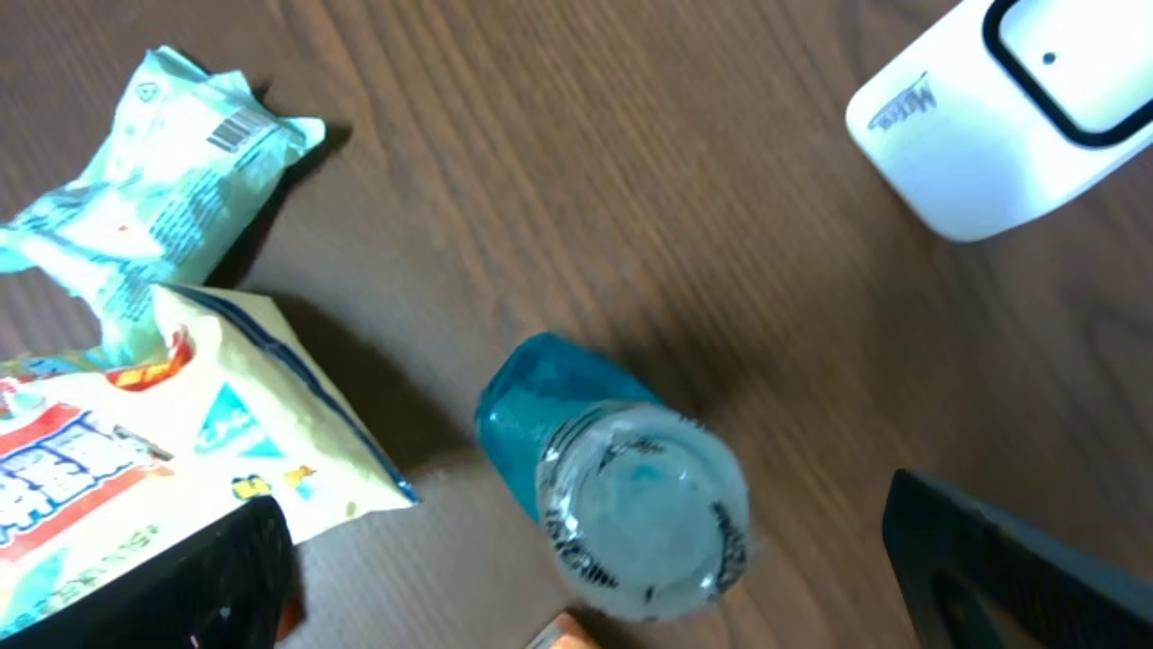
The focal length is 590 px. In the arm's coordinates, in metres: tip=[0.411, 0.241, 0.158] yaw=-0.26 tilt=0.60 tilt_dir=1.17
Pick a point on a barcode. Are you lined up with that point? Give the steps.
Barcode: at (245, 123)
Where the gripper would land if lowered vertically: (535, 460)
Gap right in the image ≈ -0.125 m
Gap up in the image ≈ 0.139 m
Image right, in the arm's axes = (cos(yaw), sin(yaw)) = (cos(-0.26), sin(-0.26)) = (0.966, -0.257)
Image up, in the arm's axes = (-sin(yaw), cos(yaw)) = (0.257, 0.966)
Move = gap right × image right + gap up × image up = -0.125 × (0.966, -0.257) + 0.139 × (0.257, 0.966) = (-0.085, 0.166) m
Target = tip + move = (0.411, 0.241) + (-0.085, 0.166) = (0.326, 0.407) m
Length of the move = √((-0.085)² + 0.166²) = 0.186 m
Lined up (within 0.02 m)? 0.186 ≥ 0.02, so no
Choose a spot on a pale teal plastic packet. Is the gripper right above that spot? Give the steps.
Pale teal plastic packet: at (137, 226)
Where the gripper would land if lowered vertically: (535, 460)
Gap right in the image ≈ -0.156 m
Gap up in the image ≈ 0.090 m
Image right, in the arm's axes = (cos(yaw), sin(yaw)) = (cos(-0.26), sin(-0.26)) = (0.966, -0.257)
Image up, in the arm's axes = (-sin(yaw), cos(yaw)) = (0.257, 0.966)
Move = gap right × image right + gap up × image up = -0.156 × (0.966, -0.257) + 0.090 × (0.257, 0.966) = (-0.128, 0.127) m
Target = tip + move = (0.411, 0.241) + (-0.128, 0.127) = (0.283, 0.368) m
Length of the move = √((-0.128)² + 0.127²) = 0.180 m
Lined up (within 0.02 m)? 0.180 ≥ 0.02, so no
